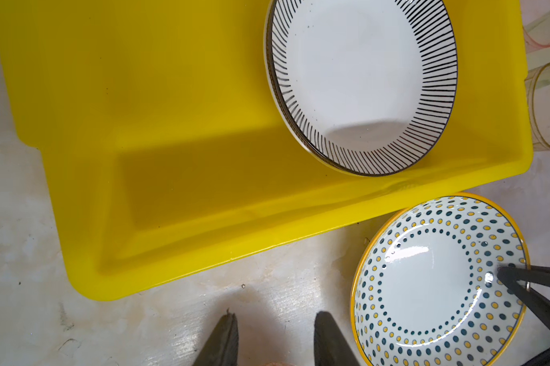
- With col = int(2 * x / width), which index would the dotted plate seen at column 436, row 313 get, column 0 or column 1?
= column 1
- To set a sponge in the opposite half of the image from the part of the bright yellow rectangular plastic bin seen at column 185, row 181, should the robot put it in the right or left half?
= right
